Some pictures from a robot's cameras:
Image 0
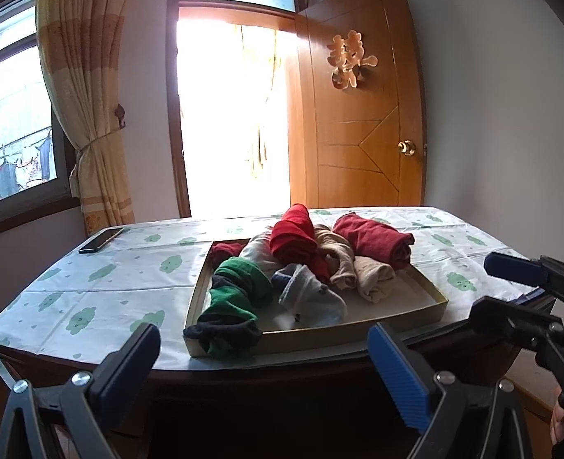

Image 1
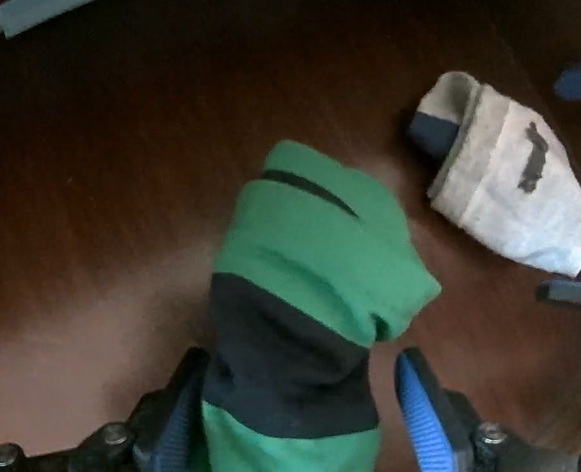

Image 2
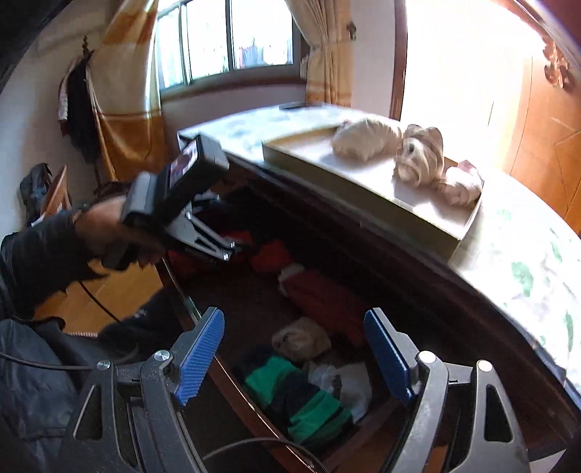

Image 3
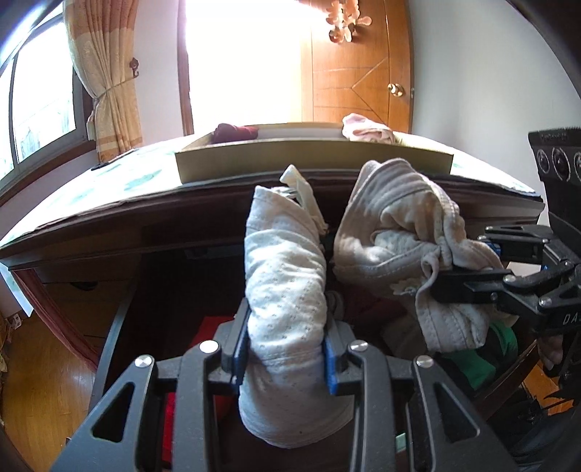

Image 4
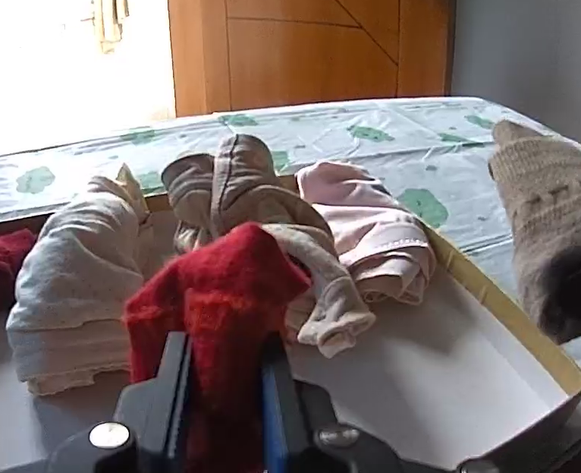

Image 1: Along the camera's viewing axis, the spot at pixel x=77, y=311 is 0.104 meters out.
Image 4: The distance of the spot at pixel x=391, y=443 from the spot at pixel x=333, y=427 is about 0.121 meters.
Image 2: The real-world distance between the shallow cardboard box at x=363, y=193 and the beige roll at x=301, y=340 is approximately 0.181 meters.
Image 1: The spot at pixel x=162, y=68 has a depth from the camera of 0.120 meters.
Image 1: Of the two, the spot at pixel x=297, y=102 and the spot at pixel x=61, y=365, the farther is the spot at pixel x=297, y=102.
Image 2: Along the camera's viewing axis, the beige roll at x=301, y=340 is 0.243 meters out.
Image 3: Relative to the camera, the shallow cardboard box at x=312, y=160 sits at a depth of 0.179 meters.
